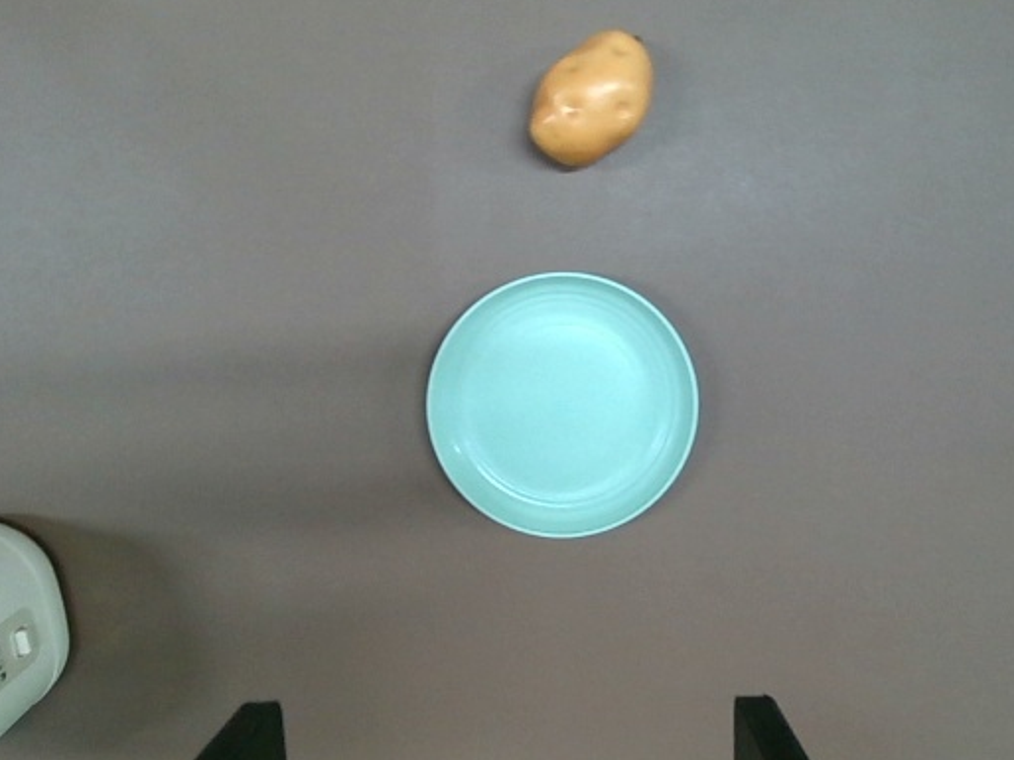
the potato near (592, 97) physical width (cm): 6.6
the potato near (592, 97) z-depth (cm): 48.6
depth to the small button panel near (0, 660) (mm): 516
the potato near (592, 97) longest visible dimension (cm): 9.4
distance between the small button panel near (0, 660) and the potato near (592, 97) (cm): 54.9
